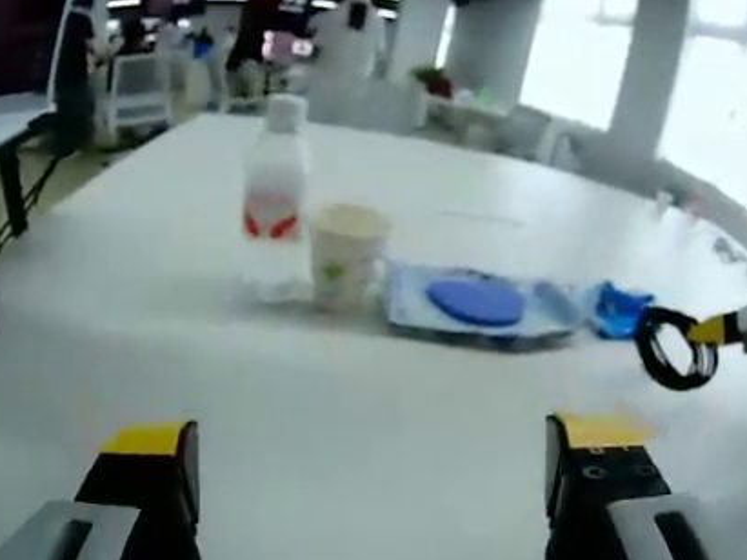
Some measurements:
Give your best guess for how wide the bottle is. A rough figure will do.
Approximately 5cm.
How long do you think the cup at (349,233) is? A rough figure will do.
Approximately 10cm.
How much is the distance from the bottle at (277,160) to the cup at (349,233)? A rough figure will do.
Approximately 9cm.
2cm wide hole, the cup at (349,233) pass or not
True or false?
False.
